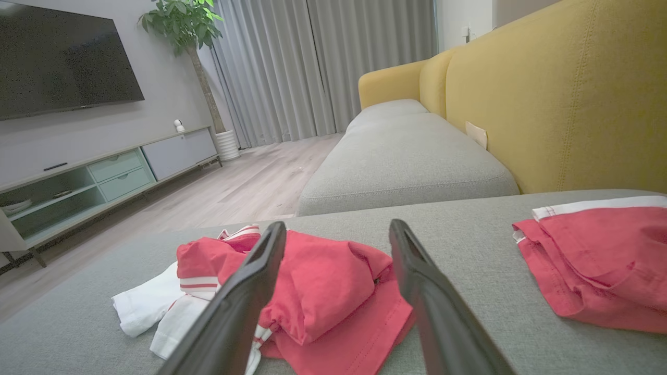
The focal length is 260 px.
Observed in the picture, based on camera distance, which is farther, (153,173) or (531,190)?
(153,173)

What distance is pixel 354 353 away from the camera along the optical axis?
0.20 m

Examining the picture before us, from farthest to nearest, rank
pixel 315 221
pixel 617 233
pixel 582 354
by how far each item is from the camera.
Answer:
pixel 315 221, pixel 617 233, pixel 582 354

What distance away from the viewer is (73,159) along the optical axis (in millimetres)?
1912

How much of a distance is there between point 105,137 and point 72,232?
0.85 metres

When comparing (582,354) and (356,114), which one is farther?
(356,114)

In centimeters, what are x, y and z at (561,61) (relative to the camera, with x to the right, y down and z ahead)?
(41.0, -26.5, 44.1)

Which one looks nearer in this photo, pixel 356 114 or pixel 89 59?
pixel 89 59

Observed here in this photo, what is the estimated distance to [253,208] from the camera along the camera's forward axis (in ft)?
5.42

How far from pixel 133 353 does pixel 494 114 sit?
943 mm

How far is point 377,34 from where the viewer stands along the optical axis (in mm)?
3208

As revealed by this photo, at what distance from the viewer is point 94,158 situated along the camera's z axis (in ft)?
5.79

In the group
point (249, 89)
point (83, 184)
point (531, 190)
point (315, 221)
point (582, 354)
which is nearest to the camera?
point (582, 354)

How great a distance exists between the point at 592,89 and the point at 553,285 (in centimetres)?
41.3

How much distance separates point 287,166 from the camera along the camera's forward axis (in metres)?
2.49

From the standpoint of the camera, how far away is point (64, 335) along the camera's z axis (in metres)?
0.30

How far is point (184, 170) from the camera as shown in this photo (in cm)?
255.5

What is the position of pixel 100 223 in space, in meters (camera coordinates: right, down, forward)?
(-1.883, 0.121, 2.011)

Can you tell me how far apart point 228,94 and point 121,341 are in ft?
13.91

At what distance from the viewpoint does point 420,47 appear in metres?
3.18

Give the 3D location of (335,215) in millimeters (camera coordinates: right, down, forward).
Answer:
(2, 13, 463)

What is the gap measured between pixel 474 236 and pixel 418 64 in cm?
272.4

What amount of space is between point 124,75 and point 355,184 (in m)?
2.81
